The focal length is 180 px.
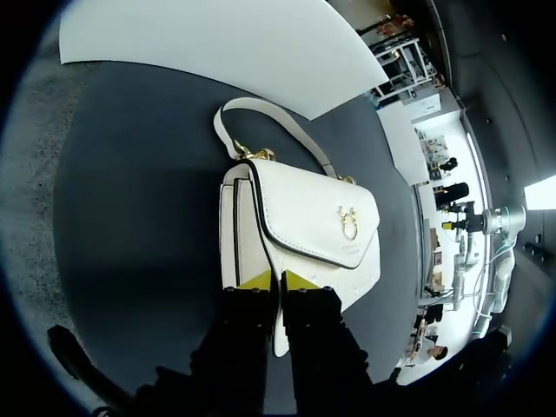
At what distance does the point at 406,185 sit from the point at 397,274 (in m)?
0.557

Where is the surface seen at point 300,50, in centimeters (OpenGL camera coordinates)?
(2.2, 15.1, -12.9)

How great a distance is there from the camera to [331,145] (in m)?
0.300

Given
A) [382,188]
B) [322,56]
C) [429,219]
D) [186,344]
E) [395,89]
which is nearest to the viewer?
[186,344]

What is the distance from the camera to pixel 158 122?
12.4 cm

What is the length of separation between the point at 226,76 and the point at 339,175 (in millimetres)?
229

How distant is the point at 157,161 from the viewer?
12.2 cm

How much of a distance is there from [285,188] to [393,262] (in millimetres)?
491

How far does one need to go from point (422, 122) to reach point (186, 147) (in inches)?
241.79

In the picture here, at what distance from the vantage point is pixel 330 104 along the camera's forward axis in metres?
0.221

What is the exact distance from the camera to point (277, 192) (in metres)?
0.117

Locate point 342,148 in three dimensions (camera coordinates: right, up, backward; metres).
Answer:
(0.125, 0.112, -0.327)

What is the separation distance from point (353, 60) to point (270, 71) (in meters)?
0.091

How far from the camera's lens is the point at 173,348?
9.7cm

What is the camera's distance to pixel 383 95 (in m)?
3.216

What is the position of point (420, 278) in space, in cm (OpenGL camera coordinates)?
(100.5, -50.2, -92.7)

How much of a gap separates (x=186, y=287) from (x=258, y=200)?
0.297ft

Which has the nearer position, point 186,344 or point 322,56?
point 186,344

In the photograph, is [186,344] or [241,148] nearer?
[186,344]

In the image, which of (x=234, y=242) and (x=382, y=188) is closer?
(x=234, y=242)

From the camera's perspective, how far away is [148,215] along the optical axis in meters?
0.113

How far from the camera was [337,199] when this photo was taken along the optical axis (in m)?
0.157

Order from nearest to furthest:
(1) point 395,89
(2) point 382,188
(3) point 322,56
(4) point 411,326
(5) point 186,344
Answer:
(5) point 186,344 → (3) point 322,56 → (2) point 382,188 → (4) point 411,326 → (1) point 395,89
